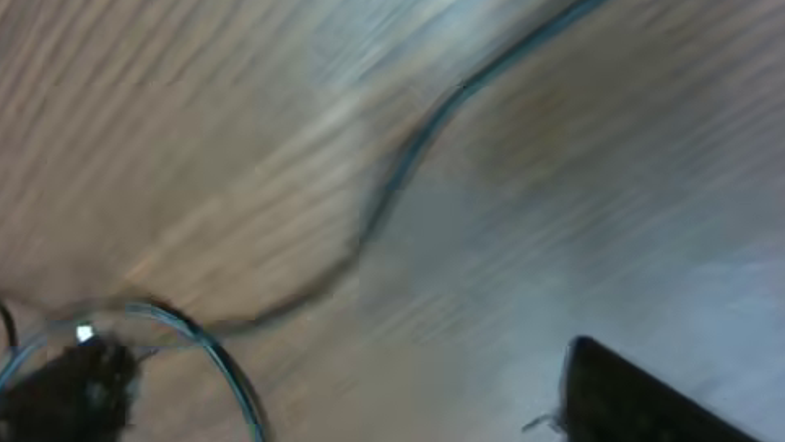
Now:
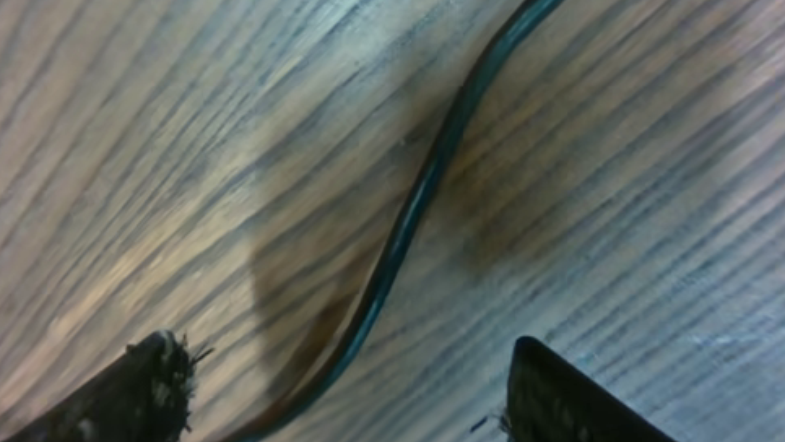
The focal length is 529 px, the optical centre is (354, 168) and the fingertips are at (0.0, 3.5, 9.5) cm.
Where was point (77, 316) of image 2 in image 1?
[184, 231]
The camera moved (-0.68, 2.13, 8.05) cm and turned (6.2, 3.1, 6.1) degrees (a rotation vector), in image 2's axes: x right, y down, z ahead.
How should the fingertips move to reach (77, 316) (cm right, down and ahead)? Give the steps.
Same point in image 1: (184, 231)
Lens distortion: small
With the camera's turn undone = (184, 231) rotated by (-6.2, -3.1, -6.1) degrees = (159, 312)
Shift in x = 159 - 77 = 82 px
Pixels from centre = 159 - 354 = -195 px
Depth = (focal length * move right - pixels from centre * move ahead) / shift = (529 * (-0.68) - (-195) * 8.05) / 82 = (-359.72 - (-1569.75)) / 82 = 1210.03 / 82 = 14.8 cm
Right of the camera = (x - centre x) * depth / focal length = (77 - 354) * 14.8 / 529 = -7.7 cm
Down from the camera = (y - centre y) * depth / focal length = (316 - 168) * 14.8 / 529 = 4.1 cm
From the fingertips = (right, down, depth) - fingertips = (-7.7, 4.1, 14.8) - (0.0, 3.5, 9.5) = (-7.7, 0.6, 5.3) cm
Between the fingers? no
